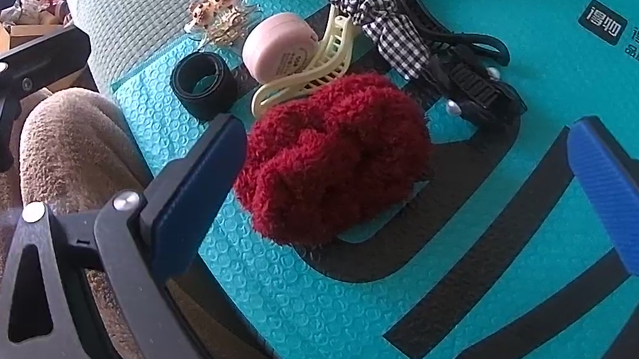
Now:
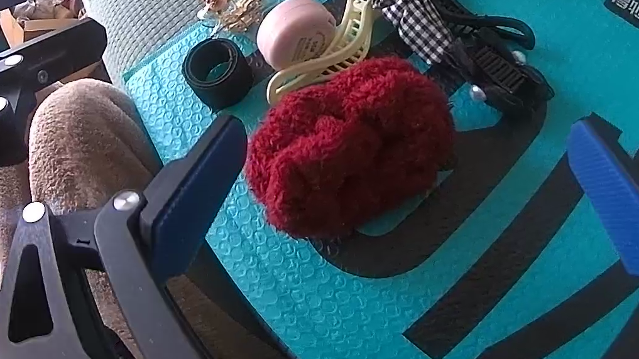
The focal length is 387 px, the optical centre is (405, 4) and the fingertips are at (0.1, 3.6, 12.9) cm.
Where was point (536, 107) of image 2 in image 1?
[509, 121]
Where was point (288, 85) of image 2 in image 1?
[272, 98]
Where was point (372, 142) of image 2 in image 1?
[352, 155]
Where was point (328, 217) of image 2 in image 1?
[311, 225]
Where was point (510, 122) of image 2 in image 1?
[484, 136]
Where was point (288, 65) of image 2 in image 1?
[272, 79]
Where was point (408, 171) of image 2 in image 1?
[385, 183]
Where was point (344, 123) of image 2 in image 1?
[326, 136]
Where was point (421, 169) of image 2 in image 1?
[398, 181]
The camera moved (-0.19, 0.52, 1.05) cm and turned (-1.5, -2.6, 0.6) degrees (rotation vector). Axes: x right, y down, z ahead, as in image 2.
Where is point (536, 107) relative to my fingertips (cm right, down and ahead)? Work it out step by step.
In image 1: (509, 121)
Lens distortion: small
With the camera's turn undone = (509, 121) rotated by (1.5, 2.6, -0.6) degrees = (528, 110)
Disparity in x = 528 - 536 = -8 px, too small to triangulate
Depth ≈ 21.3 cm
Right of the camera ≈ 7.8 cm
Down from the camera ≈ 6.1 cm
From the fingertips = (right, down, depth) - fingertips = (7.8, 6.1, 21.3) - (0.1, 3.6, 12.9) = (7.7, 2.5, 8.4) cm
Between the fingers? no
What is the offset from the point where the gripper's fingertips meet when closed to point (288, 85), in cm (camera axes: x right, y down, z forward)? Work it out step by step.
In image 1: (272, 98)
Lens distortion: small
With the camera's turn undone = (272, 98) rotated by (1.5, 2.6, -0.6) degrees = (293, 87)
Disparity in x = 293 - 288 = 5 px, too small to triangulate
Depth ≈ 22.9 cm
Right of the camera ≈ -7.2 cm
Down from the camera ≈ 5.1 cm
From the fingertips = (right, down, depth) - fingertips = (-7.2, 5.1, 22.9) - (0.1, 3.6, 12.9) = (-7.3, 1.5, 10.0) cm
Between the fingers? no
